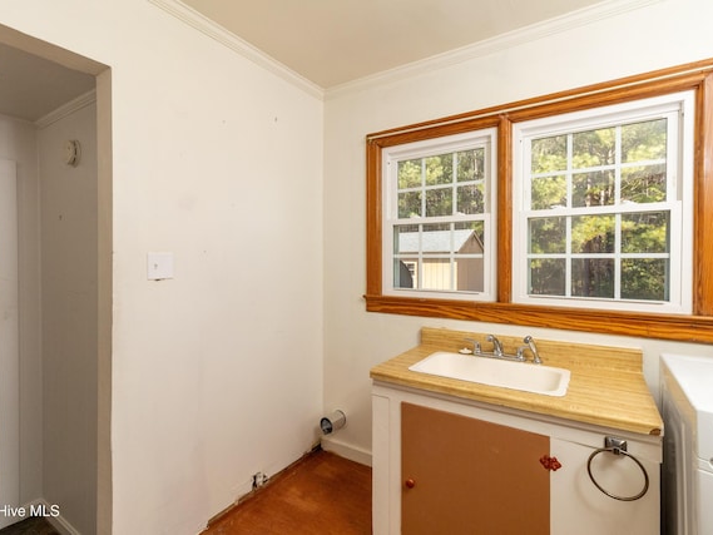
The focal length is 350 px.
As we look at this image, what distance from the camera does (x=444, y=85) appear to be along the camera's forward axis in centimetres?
206

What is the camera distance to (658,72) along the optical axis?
1.55 metres

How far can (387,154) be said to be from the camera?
91.1 inches

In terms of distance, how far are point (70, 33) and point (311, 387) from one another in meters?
2.22

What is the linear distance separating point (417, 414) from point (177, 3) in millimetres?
2109

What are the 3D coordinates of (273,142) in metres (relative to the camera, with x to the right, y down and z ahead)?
(-0.51, -0.77, 2.13)

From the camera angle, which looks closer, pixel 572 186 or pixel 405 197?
pixel 572 186

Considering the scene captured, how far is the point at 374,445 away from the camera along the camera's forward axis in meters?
1.59

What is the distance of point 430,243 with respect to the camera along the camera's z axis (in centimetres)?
222

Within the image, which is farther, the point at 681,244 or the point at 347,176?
the point at 347,176

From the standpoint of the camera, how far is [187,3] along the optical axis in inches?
61.7

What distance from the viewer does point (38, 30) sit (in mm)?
1172

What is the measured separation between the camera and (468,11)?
1.68m

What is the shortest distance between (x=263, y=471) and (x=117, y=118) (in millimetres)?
2007

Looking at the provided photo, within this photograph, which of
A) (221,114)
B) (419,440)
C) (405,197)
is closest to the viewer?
(419,440)

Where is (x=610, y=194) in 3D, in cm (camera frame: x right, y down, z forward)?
(123, -35, 172)

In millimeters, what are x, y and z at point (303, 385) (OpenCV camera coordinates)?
(-368, 815, 2400)

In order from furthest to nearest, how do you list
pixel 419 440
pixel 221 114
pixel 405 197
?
pixel 405 197 → pixel 221 114 → pixel 419 440

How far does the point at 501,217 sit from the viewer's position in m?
1.92

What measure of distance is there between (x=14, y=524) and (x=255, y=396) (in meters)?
1.62

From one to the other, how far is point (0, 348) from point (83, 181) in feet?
3.77

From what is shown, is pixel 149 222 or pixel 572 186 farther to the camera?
pixel 572 186

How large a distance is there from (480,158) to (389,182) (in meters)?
0.58
